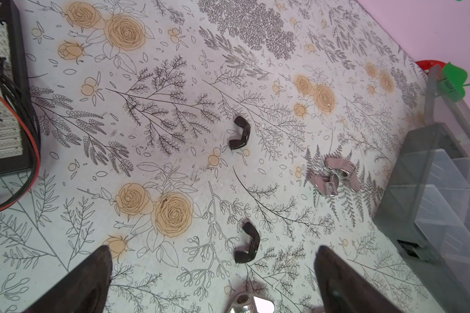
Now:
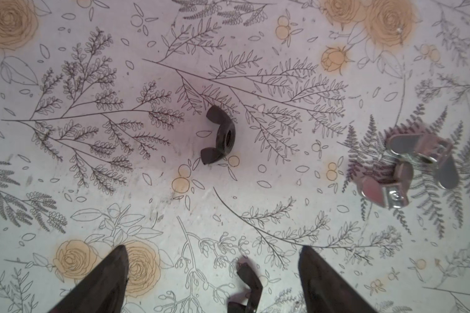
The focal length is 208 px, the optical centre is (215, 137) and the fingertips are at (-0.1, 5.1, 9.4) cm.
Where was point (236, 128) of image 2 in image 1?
[249, 133]
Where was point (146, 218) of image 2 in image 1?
[188, 178]
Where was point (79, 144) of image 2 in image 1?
[154, 118]
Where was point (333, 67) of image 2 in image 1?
[299, 114]
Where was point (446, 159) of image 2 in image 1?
[353, 176]
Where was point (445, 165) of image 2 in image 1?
[353, 178]
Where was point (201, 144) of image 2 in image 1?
[229, 137]
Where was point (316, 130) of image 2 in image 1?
[290, 146]
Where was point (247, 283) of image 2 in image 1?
[249, 235]
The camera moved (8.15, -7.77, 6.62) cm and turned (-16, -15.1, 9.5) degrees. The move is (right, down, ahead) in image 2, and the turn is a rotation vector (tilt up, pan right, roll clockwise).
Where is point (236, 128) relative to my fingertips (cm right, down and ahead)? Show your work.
In image 1: (249, 133)
Lens distortion: small
Without the rotation = (249, 133) rotated by (16, 15.1, -9.5) degrees = (306, 58)
Parallax in x = 306 - 236 = 70 px
Pixels from centre = 306 - 215 = 91 px
Depth = (focal length * move right - pixels from centre * move ahead) / parallax = (208 * 8.15 - 91 * 6.62) / 70 = (1695.2 - 602.42) / 70 = 1092.78 / 70 = 15.6 cm
Right of the camera = (x - centre x) * depth / focal length = (236 - 215) * 15.6 / 208 = 1.6 cm
Down from the camera = (y - centre y) * depth / focal length = (128 - 137) * 15.6 / 208 = -0.7 cm
From the fingertips = (right, down, depth) - fingertips = (1.6, -0.7, 15.6) - (-0.1, 5.1, 9.4) = (1.7, -5.8, 6.2) cm
Between the fingers? no
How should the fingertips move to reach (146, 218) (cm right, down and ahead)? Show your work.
In image 1: (188, 178)
Lens distortion: small
Without the rotation = (188, 178) rotated by (16, 15.1, -9.5) degrees = (245, 119)
Parallax in x = 245 - 146 = 99 px
Pixels from centre = 245 - 215 = 30 px
Depth = (focal length * move right - pixels from centre * move ahead) / parallax = (208 * 8.15 - 30 * 6.62) / 99 = (1695.2 - 198.6) / 99 = 1496.6 / 99 = 15.1 cm
Right of the camera: about -5.0 cm
Down from the camera: about 5.5 cm
From the fingertips = (right, down, depth) - fingertips = (-5.0, 5.5, 15.1) - (-0.1, 5.1, 9.4) = (-4.9, 0.4, 5.7) cm
Between the fingers? no
